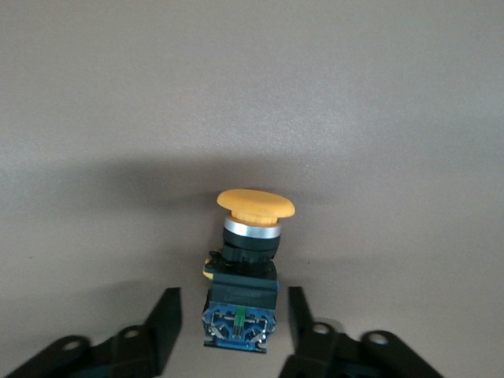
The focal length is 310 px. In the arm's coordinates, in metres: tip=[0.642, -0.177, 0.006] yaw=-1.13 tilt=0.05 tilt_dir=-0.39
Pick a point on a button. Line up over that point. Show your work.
Button: at (245, 272)
Where the gripper would land: (233, 301)
Gap right in the image ≈ 0.007 m
Gap up in the image ≈ 0.018 m
Image right, in the arm's axes = (cos(yaw), sin(yaw)) = (cos(-1.13), sin(-1.13)) = (0.427, -0.904)
Image up, in the arm's axes = (-sin(yaw), cos(yaw)) = (0.904, 0.427)
Move = gap right × image right + gap up × image up = 0.007 × (0.427, -0.904) + 0.018 × (0.904, 0.427) = (0.019, 0.001) m
Target = tip + move = (0.642, -0.177) + (0.019, 0.001) = (0.661, -0.176) m
Distance to move = √(0.019² + 0.001²) = 0.019 m
Lined up to begin with (within 0.02 m)? 0.019 < 0.02, so yes
